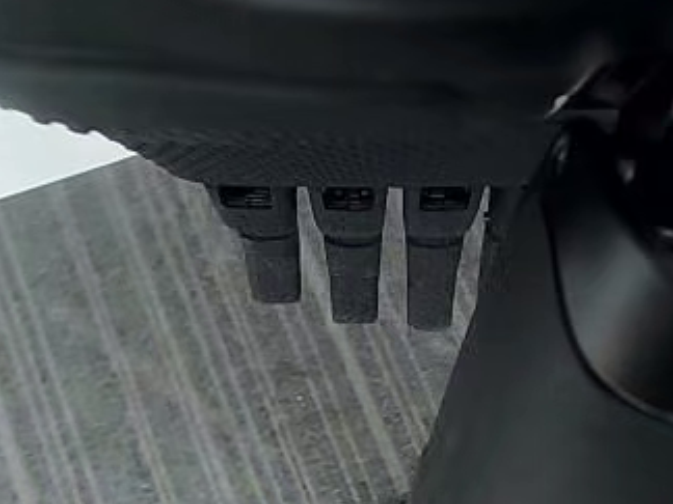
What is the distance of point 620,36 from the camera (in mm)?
52

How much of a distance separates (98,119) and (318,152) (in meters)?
0.025

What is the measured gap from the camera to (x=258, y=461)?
559 mm

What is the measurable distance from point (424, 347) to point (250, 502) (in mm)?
208

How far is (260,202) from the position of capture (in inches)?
4.56

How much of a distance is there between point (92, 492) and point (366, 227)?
0.525 meters

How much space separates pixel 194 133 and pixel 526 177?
39 mm

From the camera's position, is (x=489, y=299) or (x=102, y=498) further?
(x=102, y=498)

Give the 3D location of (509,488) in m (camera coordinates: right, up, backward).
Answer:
(0.019, -0.027, -0.067)

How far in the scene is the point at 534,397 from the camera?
0.206 ft

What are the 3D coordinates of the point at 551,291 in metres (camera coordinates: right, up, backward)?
(0.021, -0.004, -0.060)

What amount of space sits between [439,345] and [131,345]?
0.281 metres

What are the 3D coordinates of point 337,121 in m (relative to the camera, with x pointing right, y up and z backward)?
(0.000, 0.013, -0.063)

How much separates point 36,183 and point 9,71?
0.618 metres

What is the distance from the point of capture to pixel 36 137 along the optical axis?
0.593 metres

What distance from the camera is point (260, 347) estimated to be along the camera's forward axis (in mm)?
585

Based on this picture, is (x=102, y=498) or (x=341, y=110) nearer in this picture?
(x=341, y=110)

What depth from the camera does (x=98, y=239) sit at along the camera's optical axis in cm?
60.9

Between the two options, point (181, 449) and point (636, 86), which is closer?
point (636, 86)

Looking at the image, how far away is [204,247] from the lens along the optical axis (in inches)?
23.99

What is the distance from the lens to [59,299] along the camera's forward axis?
0.594m
